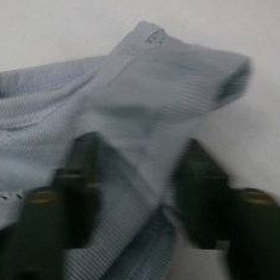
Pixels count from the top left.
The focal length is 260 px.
Let me know the depth of the garment at pixel <32, 117>. Measure in cm.
=> About 11.8 cm from the camera.
Camera distance of the point at <83, 46> in cm?
=> Estimated at 15.7 cm.
For this photo, is the point at <87, 88> or the point at <211, 124> closer to the camera?
=> The point at <87, 88>, I think.
What depth does the camera see the point at <251, 140> at in cm?
=> Roughly 13.9 cm from the viewpoint.
What depth would a depth sensor at the camera report for the point at <96, 52> in cm?
=> That's 15.6 cm.
Looking at this photo, what's the depth of the point at <253, 173> in cm?
=> Depth: 13.4 cm.
how far apart the garment at pixel <32, 117> and the point at <253, 173>
Measure in cm.
=> Estimated: 10.8 cm.
